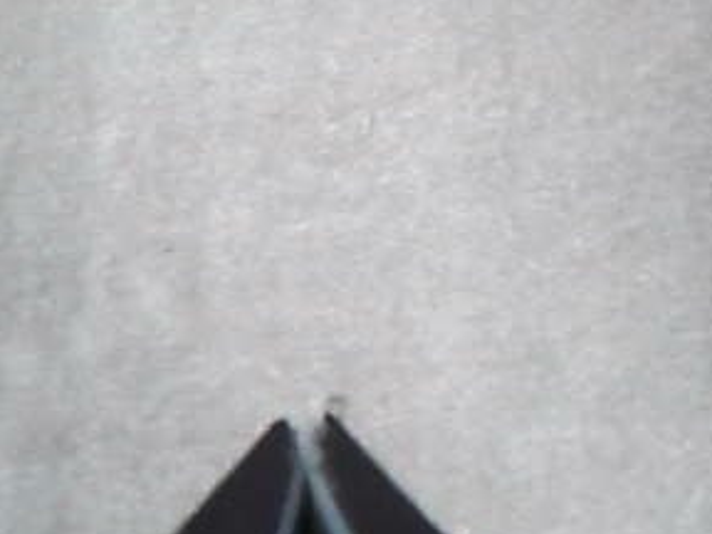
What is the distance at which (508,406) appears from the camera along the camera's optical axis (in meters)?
0.283

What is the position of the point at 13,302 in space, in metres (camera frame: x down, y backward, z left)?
(0.011, -0.335, 0.104)

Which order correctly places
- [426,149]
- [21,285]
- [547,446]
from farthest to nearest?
[21,285] → [426,149] → [547,446]

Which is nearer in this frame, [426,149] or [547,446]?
[547,446]

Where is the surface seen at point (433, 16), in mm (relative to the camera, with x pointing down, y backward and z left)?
(-72, -319, -22)

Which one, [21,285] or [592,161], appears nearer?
[592,161]

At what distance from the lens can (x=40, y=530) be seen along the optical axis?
1.024ft

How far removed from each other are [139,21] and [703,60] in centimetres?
17.1

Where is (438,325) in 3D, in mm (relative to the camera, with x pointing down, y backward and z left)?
(15, -294, -22)

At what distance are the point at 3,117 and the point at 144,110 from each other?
0.051 meters

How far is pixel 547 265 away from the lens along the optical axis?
29.0cm

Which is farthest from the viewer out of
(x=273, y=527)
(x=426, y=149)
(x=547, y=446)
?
(x=426, y=149)

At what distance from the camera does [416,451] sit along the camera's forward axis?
287 mm

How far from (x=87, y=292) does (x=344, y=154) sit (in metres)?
0.087

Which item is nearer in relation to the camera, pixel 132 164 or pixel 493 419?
pixel 493 419

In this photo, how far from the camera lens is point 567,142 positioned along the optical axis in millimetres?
297

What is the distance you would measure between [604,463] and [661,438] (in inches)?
0.57

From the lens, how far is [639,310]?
0.280 metres

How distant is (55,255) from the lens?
13.19 inches

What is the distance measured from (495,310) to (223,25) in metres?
0.125

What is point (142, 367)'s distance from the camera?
1.038 feet

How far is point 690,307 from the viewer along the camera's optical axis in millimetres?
276

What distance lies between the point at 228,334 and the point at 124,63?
98 mm
